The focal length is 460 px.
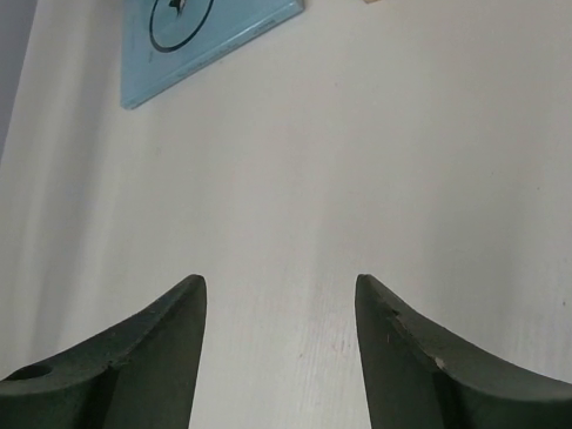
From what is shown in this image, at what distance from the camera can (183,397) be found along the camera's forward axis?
0.117 m

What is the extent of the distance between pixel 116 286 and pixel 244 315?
16.0cm

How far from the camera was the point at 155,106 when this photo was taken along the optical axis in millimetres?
449

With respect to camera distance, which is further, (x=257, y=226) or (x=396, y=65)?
(x=257, y=226)

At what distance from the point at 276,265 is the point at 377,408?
8.30 inches

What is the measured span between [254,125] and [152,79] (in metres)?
0.144

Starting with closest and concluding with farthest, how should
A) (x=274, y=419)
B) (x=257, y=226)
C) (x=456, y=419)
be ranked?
(x=456, y=419) < (x=274, y=419) < (x=257, y=226)

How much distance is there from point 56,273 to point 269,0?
0.354m

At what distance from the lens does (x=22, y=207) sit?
1.890 ft

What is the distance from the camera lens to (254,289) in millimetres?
330

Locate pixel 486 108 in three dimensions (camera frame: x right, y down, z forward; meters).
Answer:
(0.113, -0.059, 0.258)

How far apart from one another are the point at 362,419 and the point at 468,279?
10.1 cm

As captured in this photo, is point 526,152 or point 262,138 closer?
point 526,152

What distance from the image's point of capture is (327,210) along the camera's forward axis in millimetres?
307

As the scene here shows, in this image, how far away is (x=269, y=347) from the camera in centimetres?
31.1

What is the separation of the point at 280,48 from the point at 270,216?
0.446 feet

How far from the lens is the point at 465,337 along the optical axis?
0.782 feet

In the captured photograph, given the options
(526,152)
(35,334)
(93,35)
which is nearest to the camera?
(526,152)

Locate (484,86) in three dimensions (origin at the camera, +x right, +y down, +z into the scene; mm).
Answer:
(113, -73, 261)

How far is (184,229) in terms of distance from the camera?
0.387 metres

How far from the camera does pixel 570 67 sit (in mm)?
236

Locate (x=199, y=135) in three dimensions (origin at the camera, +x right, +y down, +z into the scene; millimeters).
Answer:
(-75, -68, 400)
